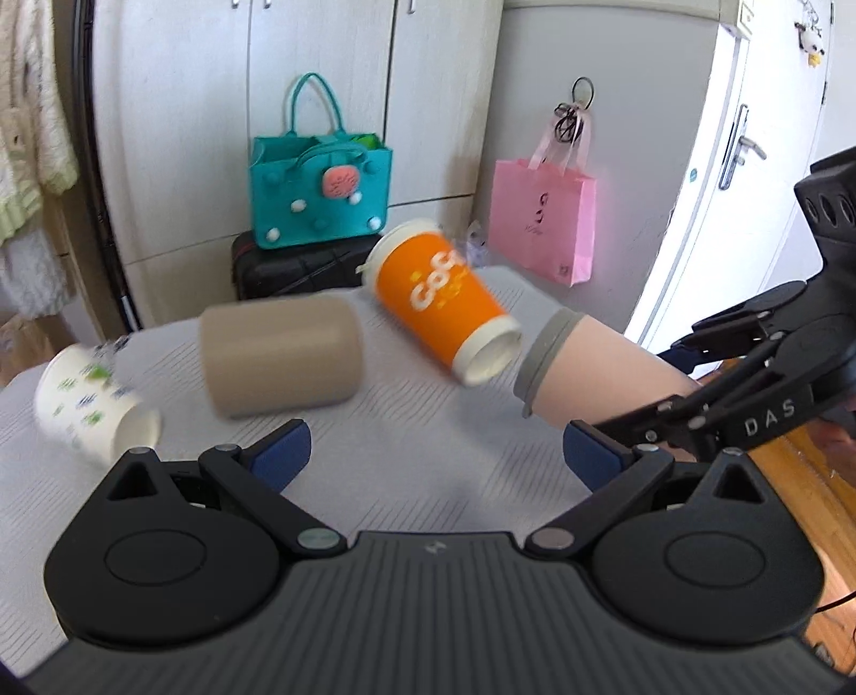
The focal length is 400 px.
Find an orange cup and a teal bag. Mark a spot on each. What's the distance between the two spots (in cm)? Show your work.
Orange cup: pixel (443, 304), depth ≈ 30.0 cm
Teal bag: pixel (320, 203), depth ≈ 74.5 cm
Gap in the image plane ≈ 33.1 cm
Depth gap = 74.5 − 30.0 = 44.5 cm
Distance = √(gap in the image plane² + depth gap²) = √(33.1² + 44.5²) = 55.5 cm
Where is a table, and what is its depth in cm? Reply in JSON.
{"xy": [428, 471], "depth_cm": 24.5}
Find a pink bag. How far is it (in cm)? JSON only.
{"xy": [543, 225], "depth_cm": 92.0}
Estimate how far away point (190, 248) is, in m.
0.801
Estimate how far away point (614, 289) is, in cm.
86.9
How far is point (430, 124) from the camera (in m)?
0.988
